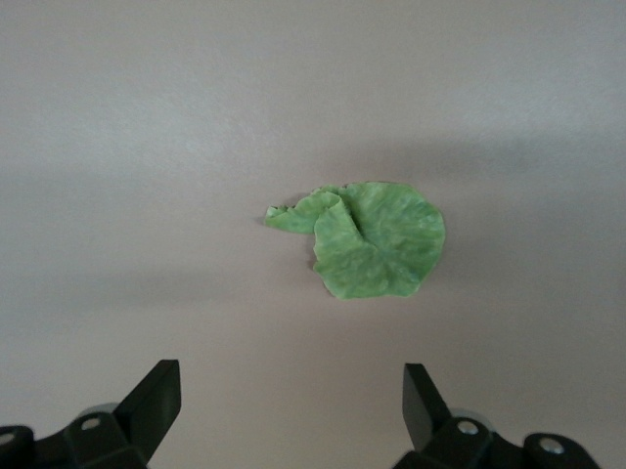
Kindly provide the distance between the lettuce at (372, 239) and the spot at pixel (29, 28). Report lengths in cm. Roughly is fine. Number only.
31
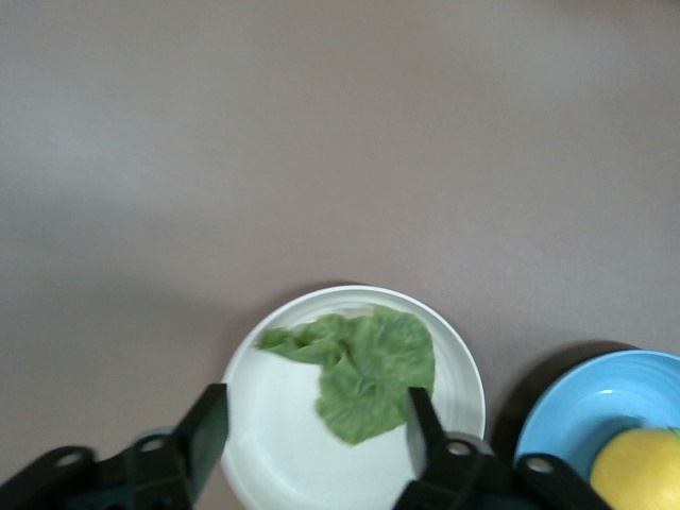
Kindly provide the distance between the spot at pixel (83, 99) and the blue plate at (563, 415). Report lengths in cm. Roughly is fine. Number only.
43
